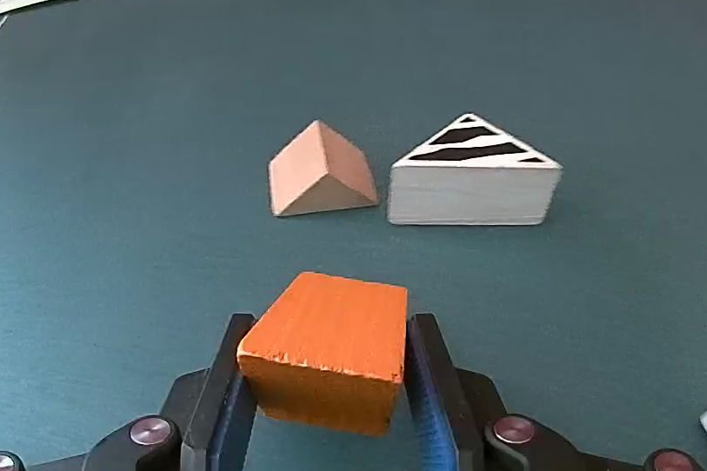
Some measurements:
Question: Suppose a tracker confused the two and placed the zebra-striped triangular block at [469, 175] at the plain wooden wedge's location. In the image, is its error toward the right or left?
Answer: Left.

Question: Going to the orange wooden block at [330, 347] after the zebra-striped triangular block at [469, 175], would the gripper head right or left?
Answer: Left.

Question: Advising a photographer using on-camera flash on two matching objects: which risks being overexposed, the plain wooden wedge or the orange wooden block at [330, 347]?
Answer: The orange wooden block.

